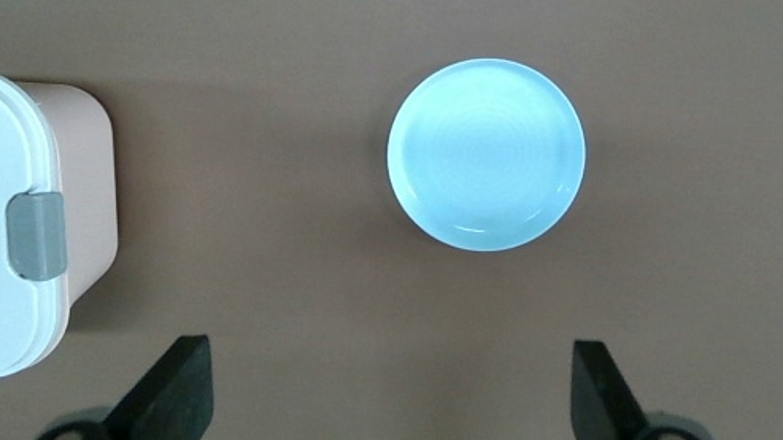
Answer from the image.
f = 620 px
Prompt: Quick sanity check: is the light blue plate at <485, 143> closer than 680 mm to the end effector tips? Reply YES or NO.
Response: YES

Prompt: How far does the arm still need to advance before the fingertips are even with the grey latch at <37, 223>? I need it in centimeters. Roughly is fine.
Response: The approach-axis offset between the TCP and the grey latch at <37, 223> is 27 cm.

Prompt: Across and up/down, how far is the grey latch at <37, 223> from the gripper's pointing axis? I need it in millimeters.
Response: In the gripper frame, pointing the fingers straight at the grey latch at <37, 223> calls for a shift of 273 mm left and 38 mm down.

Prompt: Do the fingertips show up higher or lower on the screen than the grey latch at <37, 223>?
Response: The fingertips are lower in the shot.

